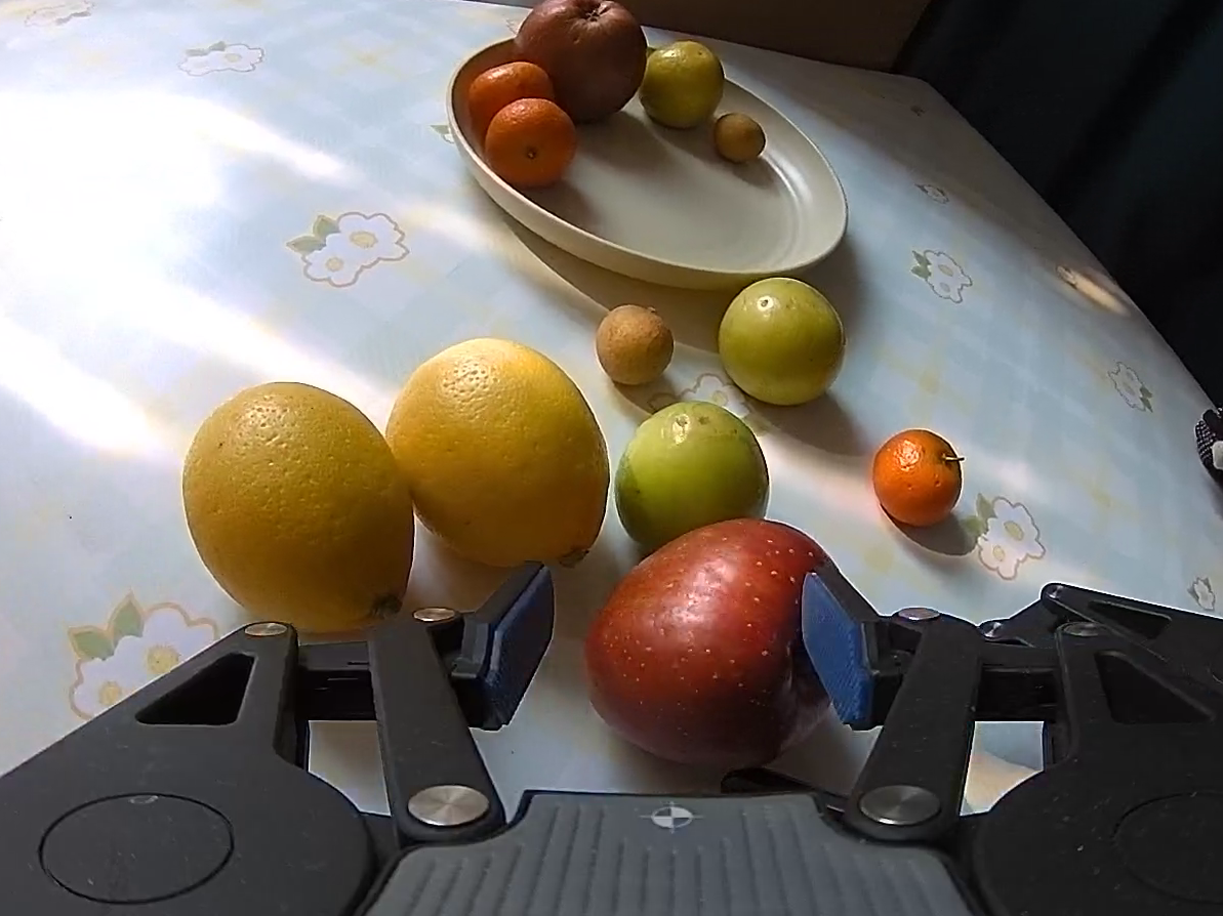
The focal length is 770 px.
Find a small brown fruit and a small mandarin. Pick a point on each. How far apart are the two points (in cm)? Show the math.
Small brown fruit: at (632, 344), depth ≈ 25.5 cm
Small mandarin: at (914, 477), depth ≈ 26.2 cm
Offset across the image ≈ 10.9 cm
Depth offset = 26.2 - 25.5 = 0.7 cm
Straight-line distance = √(offset across the image² + depth offset²) = √(10.9² + 0.7²) = 10.9 cm
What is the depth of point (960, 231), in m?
0.459
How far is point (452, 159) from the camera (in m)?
0.320
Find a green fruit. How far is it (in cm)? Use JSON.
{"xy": [690, 474], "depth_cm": 20.7}
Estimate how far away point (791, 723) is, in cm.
14.9
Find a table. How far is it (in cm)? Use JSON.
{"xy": [93, 239], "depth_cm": 21.9}
